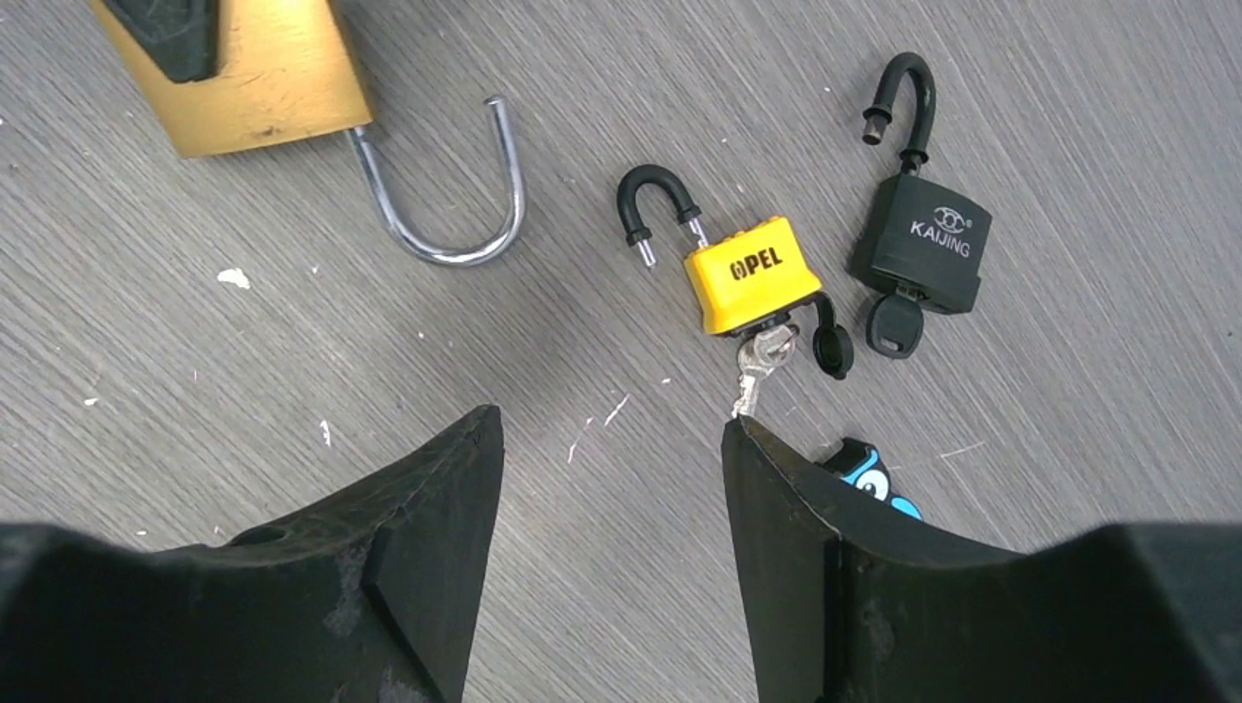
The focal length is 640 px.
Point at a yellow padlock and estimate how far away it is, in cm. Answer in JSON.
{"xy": [752, 277], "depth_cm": 25.7}
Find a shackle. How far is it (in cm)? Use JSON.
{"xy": [907, 65], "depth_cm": 27.5}
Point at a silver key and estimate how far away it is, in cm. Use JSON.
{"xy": [765, 352], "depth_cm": 27.0}
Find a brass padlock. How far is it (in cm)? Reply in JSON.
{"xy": [243, 66], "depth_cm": 19.2}
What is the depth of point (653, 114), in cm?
26.8
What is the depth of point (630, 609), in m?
0.280
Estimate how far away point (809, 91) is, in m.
0.287
